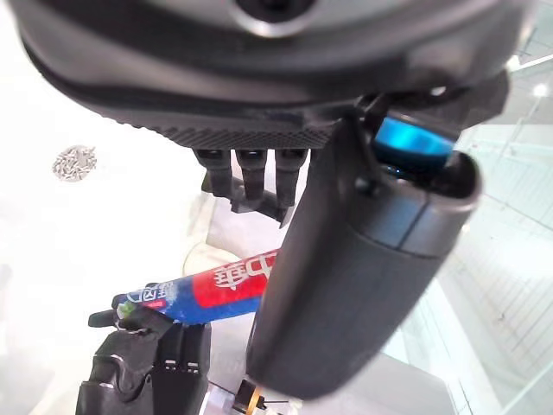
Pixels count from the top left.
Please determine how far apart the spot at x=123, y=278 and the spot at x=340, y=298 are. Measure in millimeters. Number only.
536

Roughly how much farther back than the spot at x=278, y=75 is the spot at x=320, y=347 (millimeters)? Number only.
26

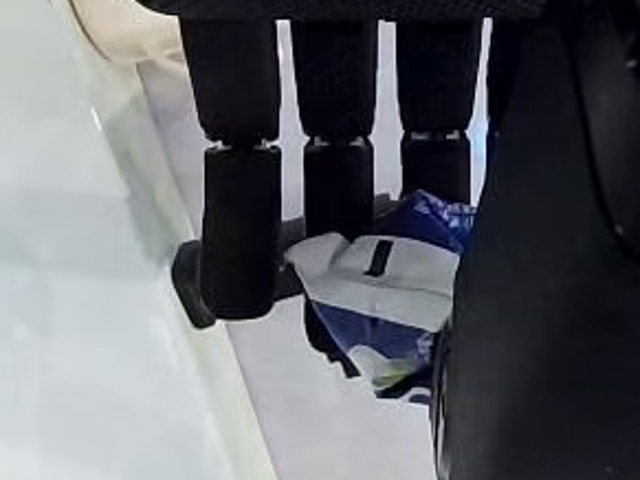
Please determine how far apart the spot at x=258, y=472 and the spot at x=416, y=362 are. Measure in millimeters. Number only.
434

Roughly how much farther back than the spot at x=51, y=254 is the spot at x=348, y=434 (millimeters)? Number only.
121

